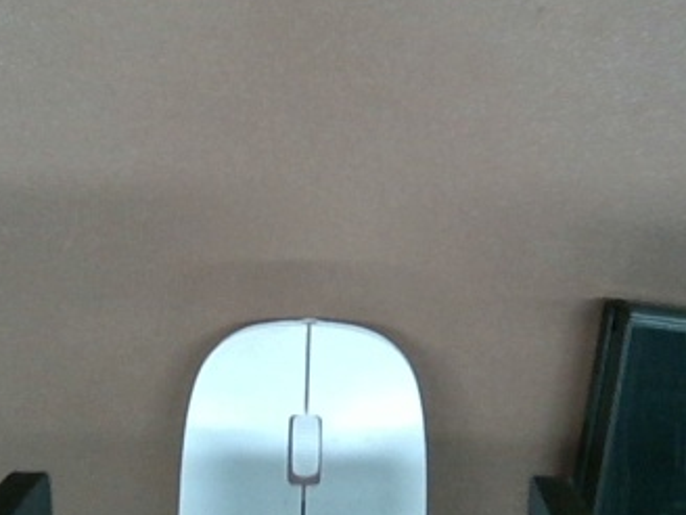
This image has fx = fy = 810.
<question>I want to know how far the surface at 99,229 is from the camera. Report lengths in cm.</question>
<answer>19.5</answer>
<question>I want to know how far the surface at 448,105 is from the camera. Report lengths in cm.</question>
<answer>19.2</answer>
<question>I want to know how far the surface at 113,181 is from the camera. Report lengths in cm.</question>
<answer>19.3</answer>
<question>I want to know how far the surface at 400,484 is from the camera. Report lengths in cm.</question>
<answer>18.5</answer>
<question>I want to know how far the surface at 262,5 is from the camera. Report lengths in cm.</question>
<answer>18.8</answer>
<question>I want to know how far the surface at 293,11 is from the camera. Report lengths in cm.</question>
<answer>18.8</answer>
